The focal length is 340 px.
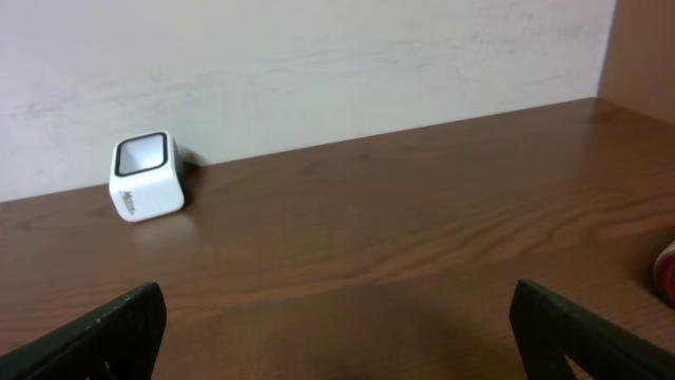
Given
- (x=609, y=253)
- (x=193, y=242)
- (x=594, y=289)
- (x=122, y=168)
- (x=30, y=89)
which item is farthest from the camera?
(x=30, y=89)

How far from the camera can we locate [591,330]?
0.068 meters

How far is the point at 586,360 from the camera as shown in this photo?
6.9 centimetres

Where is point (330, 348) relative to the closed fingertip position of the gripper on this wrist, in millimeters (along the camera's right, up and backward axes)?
(-3, -94, -179)

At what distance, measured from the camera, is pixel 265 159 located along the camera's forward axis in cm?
60.8

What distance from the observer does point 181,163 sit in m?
0.612

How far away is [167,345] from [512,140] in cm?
53.7

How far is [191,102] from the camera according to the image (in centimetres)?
56.7

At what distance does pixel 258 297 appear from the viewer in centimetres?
33.2

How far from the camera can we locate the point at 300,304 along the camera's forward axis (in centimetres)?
31.8

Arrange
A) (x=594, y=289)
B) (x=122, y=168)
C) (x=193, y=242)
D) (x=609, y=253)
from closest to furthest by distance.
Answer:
1. (x=594, y=289)
2. (x=609, y=253)
3. (x=193, y=242)
4. (x=122, y=168)

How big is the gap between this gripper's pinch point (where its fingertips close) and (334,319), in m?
0.218

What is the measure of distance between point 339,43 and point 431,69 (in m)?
0.166

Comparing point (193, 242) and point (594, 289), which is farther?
point (193, 242)

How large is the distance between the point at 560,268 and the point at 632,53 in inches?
18.93

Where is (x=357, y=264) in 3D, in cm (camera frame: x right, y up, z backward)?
(2.3, -7.8, -35.2)

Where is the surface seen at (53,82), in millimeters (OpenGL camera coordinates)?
(-440, 165, -530)

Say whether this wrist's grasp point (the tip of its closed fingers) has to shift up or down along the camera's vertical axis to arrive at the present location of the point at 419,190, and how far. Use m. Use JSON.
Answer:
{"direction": "up", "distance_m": 0.032}

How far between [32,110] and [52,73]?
76mm

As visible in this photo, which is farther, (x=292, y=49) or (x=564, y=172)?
(x=292, y=49)

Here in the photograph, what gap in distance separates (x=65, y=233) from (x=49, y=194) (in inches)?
7.36

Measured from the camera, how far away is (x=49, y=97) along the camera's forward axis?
53.9 cm

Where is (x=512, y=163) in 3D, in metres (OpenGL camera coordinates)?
(0.250, 0.036, -0.480)

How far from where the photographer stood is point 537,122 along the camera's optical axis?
0.580 meters

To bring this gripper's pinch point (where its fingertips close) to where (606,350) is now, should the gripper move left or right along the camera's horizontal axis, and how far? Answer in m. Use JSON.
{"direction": "right", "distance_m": 0.052}

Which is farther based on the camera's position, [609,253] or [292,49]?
[292,49]

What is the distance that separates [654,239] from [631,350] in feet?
1.204
